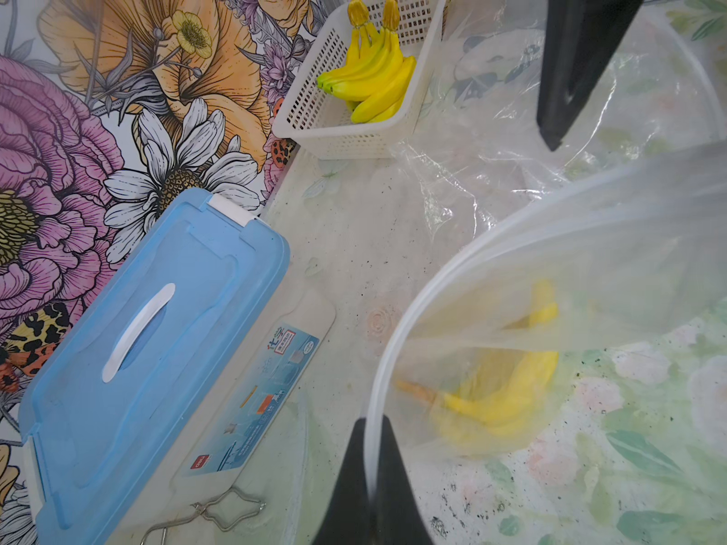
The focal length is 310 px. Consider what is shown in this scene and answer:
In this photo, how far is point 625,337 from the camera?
0.997ft

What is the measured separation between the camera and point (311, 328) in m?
0.413

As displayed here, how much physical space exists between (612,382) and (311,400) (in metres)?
0.350

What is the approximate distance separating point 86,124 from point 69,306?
235 millimetres

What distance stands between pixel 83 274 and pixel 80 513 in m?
0.297

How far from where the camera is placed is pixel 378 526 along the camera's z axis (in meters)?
0.061

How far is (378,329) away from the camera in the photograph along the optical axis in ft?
1.402

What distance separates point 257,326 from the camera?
1.089 ft

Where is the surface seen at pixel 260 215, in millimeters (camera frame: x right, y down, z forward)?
(-214, -112, 643)

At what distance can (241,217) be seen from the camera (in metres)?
0.357

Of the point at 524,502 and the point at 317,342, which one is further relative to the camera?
the point at 317,342

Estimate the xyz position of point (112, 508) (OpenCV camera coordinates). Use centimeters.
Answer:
(-21.4, 18.9, 27.6)

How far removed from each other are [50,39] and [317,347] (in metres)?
0.486

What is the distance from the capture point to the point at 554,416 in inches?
12.11

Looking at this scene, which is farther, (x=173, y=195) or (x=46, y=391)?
(x=173, y=195)

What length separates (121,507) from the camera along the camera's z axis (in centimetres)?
28.0

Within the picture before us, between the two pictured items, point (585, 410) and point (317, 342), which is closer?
point (585, 410)
